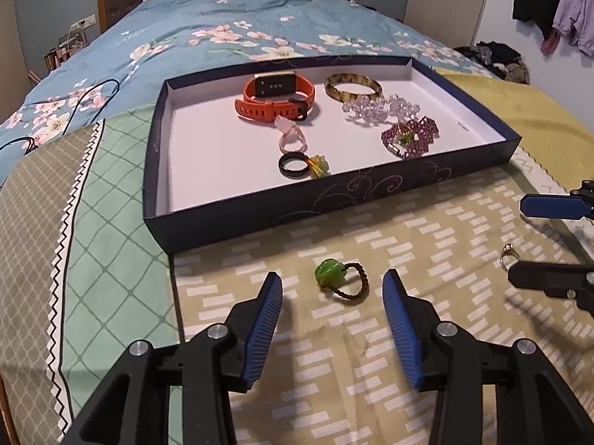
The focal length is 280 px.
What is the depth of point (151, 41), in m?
0.583
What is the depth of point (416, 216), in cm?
17.6
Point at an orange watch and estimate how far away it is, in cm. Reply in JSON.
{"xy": [273, 84], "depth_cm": 24.6}
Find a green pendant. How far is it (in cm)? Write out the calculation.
Pixel: (330, 273)
Edge pixels: (314, 273), (345, 273)
Size in the image = 345 − 314 = 31 px
True size ≈ 1.5 cm
Distance = focal length × true size / size in the image = 280 × 1.5 / 31 = 13.5 cm
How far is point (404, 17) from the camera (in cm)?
220.2
